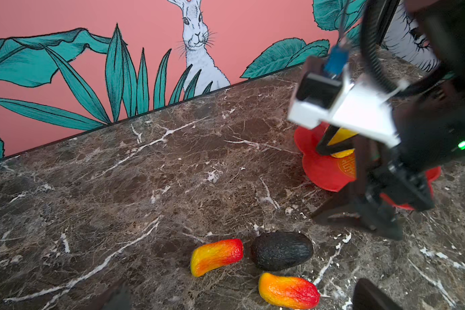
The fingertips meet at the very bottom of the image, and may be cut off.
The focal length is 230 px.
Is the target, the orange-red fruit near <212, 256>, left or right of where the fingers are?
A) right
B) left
B
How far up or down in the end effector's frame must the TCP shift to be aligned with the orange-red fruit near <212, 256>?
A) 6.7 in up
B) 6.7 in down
B
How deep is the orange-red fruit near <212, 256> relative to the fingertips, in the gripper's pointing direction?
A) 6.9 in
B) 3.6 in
A
